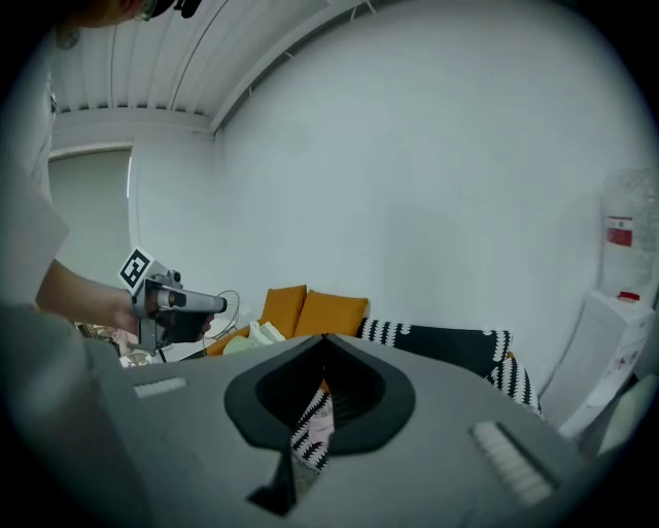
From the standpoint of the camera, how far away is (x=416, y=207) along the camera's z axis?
71.7 centimetres

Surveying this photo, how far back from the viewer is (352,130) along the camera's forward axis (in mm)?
812

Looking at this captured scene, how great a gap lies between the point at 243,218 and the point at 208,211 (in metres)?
0.797

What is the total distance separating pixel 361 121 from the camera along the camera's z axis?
0.768 metres

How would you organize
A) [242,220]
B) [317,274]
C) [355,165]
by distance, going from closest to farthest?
[355,165] → [317,274] → [242,220]

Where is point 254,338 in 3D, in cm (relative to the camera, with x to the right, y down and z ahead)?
(-54.8, 59.4, 104.4)

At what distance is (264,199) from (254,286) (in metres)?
0.895

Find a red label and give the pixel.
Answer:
(618, 233)

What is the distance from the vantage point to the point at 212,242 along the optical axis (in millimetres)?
1868

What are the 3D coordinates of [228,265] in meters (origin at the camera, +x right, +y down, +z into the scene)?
(-1.306, 0.068, 1.847)

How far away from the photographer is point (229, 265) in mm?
1829

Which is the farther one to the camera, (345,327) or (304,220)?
(304,220)

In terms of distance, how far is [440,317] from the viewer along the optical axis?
0.708 m

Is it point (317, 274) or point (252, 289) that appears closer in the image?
point (317, 274)

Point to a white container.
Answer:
[624, 270]

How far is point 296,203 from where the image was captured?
44.57 inches

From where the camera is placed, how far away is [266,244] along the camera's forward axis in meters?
1.380

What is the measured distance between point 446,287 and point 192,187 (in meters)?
2.826

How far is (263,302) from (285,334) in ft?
1.913
